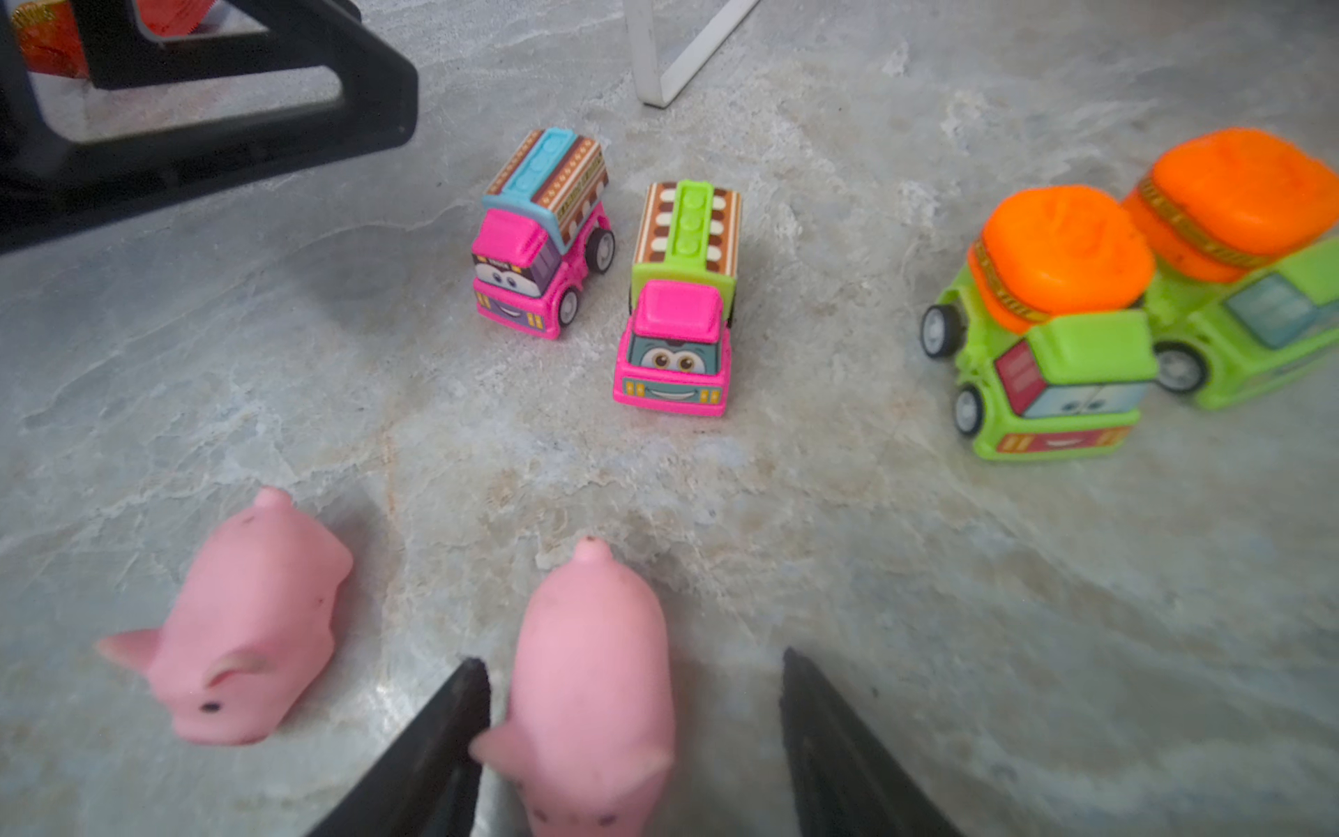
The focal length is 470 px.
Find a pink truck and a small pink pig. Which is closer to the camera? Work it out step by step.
Pink truck: pixel (546, 239), depth ~ 12.9 cm
Small pink pig: pixel (239, 649), depth ~ 9.4 cm
Comparison: 9.4 < 12.9
Closer to the camera: small pink pig
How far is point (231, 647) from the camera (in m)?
0.094
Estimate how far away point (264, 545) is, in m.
0.104
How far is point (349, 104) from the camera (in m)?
0.098
